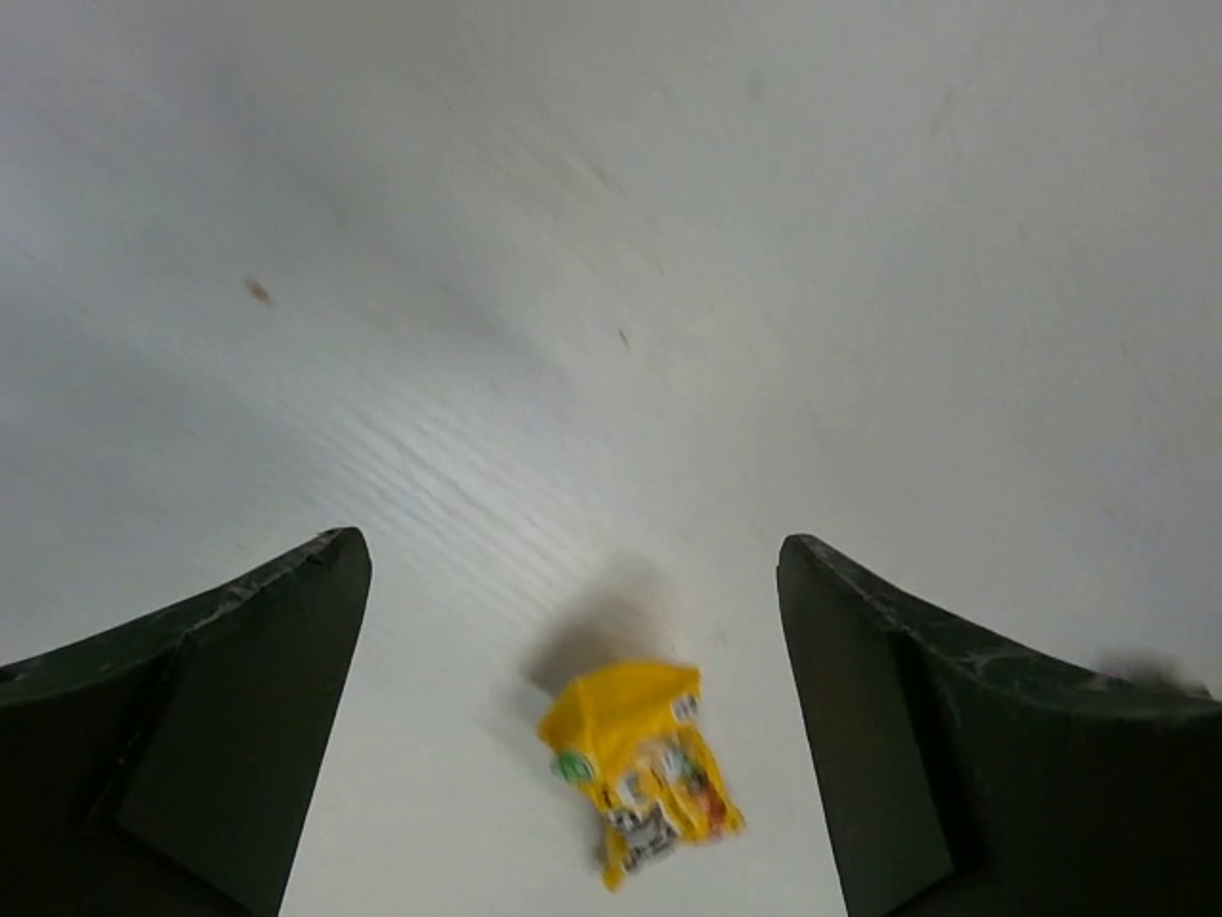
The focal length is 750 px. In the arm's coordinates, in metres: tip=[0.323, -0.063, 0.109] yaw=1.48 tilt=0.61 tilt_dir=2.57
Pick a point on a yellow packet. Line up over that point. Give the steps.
Yellow packet: pixel (625, 740)
Spot straight below the gripper: (491, 424)
Gap right in the image ≈ 0.032 m
Gap up in the image ≈ -0.096 m
Image right, in the arm's axes = (cos(yaw), sin(yaw)) = (cos(1.48), sin(1.48)) = (0.091, 0.996)
Image up, in the arm's axes = (-sin(yaw), cos(yaw)) = (-0.996, 0.091)
Move = gap right · image right + gap up · image up = 0.032 · (0.091, 0.996) + (-0.096) · (-0.996, 0.091) = (0.099, 0.023) m
Target = tip + move = (0.323, -0.063) + (0.099, 0.023) = (0.422, -0.040) m
Distance to move = √(0.099² + 0.023²) = 0.102 m
Lined up to begin with (within 0.02 m)? 0.102 ≥ 0.02, so no
